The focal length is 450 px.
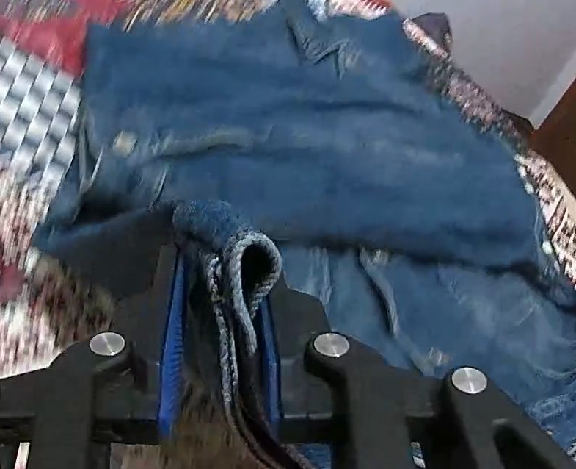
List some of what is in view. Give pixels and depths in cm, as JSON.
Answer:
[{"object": "blue denim jacket", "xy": [293, 127], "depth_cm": 33.9}]

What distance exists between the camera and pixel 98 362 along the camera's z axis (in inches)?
2.92

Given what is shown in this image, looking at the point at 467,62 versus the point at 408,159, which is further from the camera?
the point at 467,62

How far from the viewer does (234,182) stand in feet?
0.984

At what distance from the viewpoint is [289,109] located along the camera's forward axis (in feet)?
1.161

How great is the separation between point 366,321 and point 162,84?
0.242 metres

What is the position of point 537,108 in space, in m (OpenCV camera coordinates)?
(1.425, -0.619, 2.192)

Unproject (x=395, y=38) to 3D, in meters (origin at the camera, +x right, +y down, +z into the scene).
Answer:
(0.133, -0.223, 0.488)

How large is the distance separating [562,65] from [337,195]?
7.671ft

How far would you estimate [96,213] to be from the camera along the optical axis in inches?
10.34

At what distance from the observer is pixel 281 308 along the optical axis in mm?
97

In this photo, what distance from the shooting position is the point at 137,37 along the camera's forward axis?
35.9 centimetres

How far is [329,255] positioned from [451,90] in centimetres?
42.3

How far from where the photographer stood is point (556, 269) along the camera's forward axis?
1.415 feet

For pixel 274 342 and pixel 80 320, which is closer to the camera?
pixel 274 342

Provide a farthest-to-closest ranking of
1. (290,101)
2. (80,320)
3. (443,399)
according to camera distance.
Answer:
(290,101), (80,320), (443,399)

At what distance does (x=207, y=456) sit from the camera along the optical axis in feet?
0.656

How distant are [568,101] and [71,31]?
238.8 centimetres
